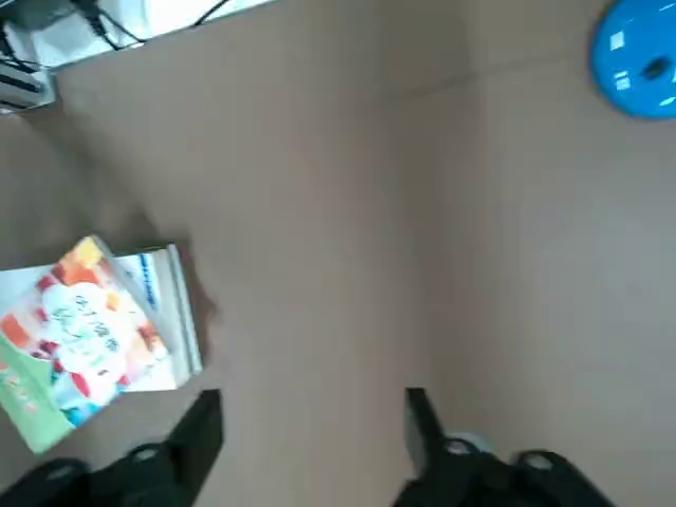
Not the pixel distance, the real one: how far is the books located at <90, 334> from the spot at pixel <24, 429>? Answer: 16.3 cm
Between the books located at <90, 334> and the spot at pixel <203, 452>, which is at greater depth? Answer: The books located at <90, 334>
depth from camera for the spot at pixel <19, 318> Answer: 50.0 cm
